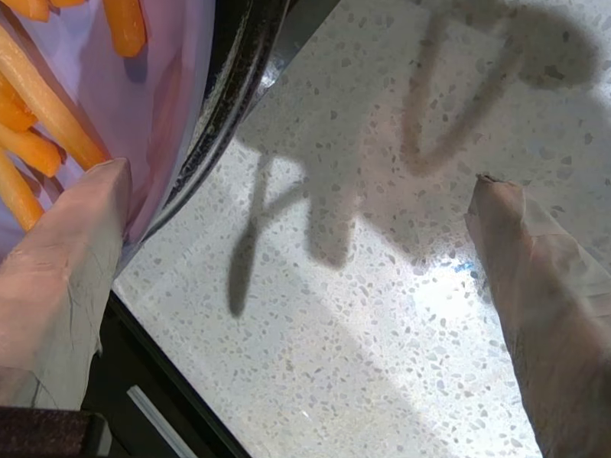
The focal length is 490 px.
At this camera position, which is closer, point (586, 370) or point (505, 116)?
point (586, 370)

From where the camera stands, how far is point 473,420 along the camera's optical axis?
0.671 ft

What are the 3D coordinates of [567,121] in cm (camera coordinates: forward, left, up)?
(15.1, -7.6, 3.2)

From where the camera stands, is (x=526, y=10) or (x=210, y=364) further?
(x=210, y=364)

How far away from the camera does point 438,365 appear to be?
201mm

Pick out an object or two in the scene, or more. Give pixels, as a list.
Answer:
- dark turntable (248, 50)

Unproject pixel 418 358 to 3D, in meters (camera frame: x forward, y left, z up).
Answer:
(0.203, -0.044, -0.052)

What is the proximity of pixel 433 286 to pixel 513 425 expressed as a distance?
0.213 feet

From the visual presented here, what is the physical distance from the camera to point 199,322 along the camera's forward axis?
0.810 feet

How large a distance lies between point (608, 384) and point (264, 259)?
149mm

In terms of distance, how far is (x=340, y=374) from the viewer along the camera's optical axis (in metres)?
0.222

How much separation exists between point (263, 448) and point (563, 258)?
210mm

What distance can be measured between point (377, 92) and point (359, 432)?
153 mm

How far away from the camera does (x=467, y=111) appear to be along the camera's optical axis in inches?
6.27

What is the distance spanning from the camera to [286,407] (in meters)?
0.243

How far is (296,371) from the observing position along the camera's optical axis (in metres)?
0.231

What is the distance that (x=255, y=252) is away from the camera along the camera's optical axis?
215 millimetres

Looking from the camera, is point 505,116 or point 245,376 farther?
point 245,376
